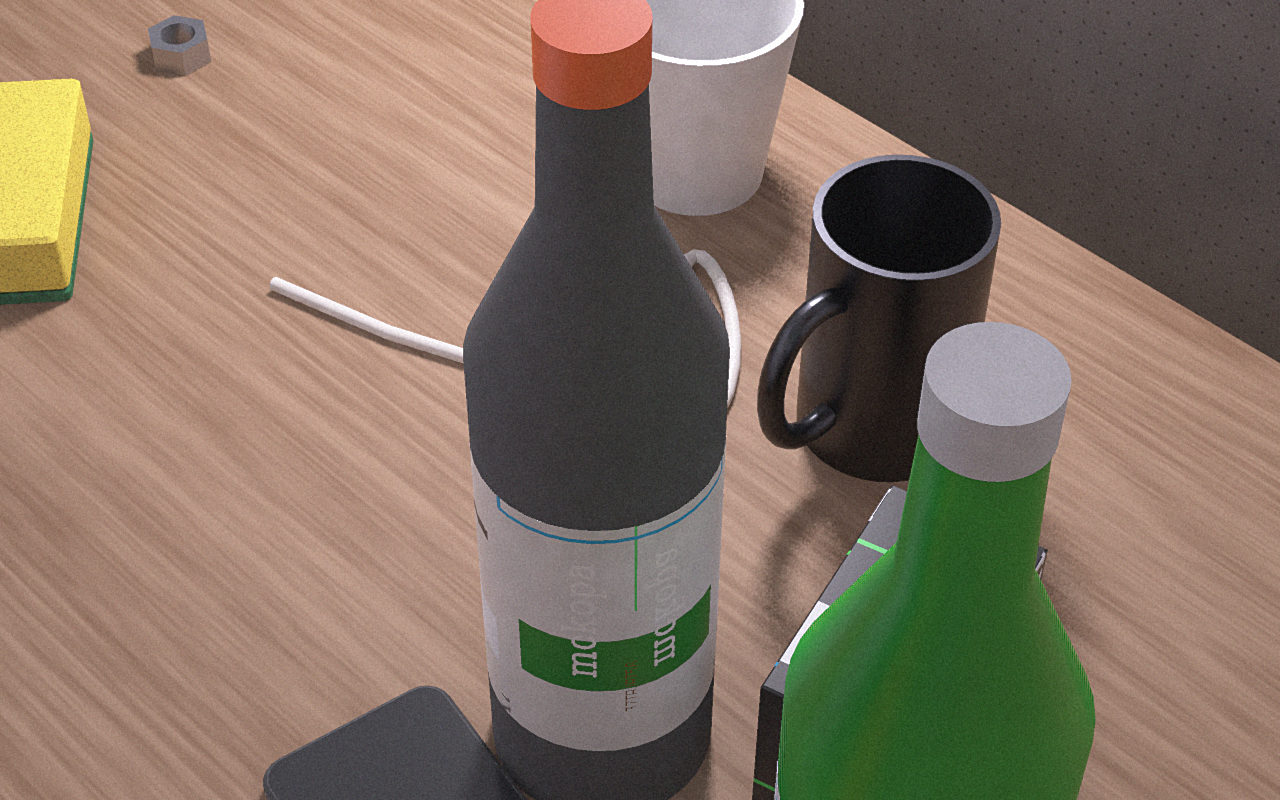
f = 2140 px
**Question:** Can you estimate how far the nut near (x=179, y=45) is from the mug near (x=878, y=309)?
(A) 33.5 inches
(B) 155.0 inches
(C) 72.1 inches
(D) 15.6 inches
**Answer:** D

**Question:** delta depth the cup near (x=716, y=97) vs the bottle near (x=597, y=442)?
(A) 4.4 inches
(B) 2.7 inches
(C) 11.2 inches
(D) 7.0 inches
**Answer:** C

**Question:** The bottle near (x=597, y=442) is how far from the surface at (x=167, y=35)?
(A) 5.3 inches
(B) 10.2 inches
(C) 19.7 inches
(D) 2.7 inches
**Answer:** C

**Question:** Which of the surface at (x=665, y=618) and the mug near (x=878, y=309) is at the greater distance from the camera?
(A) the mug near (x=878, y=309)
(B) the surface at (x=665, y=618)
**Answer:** A

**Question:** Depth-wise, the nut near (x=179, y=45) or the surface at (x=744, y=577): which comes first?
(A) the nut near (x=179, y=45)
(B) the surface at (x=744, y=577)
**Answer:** B

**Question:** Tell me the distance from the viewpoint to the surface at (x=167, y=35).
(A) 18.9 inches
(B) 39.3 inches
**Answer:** B

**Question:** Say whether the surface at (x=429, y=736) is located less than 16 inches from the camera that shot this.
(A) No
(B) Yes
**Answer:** A

